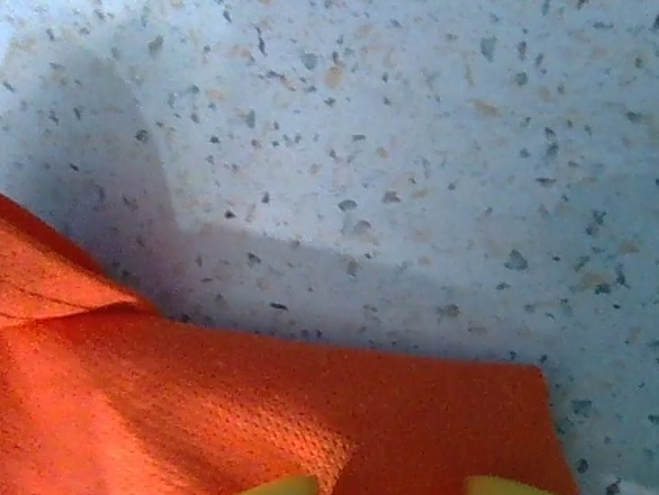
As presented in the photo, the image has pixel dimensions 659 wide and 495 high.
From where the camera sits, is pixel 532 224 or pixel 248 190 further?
pixel 248 190

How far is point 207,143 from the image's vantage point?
125 mm

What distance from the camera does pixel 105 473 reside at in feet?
0.398

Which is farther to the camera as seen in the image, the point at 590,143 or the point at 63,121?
the point at 63,121

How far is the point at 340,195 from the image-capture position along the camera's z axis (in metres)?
0.113

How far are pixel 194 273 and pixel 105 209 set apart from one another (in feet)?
0.086

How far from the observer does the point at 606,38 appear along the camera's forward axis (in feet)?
0.309

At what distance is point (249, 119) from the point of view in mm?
121

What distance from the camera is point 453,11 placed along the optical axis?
0.342ft

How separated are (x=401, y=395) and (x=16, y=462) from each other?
8.7cm

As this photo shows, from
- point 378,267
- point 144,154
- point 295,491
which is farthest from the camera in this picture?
point 144,154

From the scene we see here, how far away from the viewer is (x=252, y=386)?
0.107m

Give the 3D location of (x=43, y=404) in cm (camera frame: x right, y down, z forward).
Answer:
(-5.8, 3.2, 12.8)

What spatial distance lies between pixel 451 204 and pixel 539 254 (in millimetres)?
17

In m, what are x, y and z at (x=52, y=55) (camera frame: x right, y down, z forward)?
(-0.060, -0.042, 0.141)

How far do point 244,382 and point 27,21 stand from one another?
9.7cm

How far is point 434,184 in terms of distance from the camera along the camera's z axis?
10.6 cm

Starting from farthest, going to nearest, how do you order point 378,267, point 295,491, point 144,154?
point 144,154
point 378,267
point 295,491

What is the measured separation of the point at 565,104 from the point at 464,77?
18 millimetres

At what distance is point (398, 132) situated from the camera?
109mm

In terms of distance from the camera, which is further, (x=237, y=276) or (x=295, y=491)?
(x=237, y=276)

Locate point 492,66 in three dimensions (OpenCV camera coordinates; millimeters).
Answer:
(27, -30, 102)

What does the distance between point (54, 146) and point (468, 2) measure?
0.094m
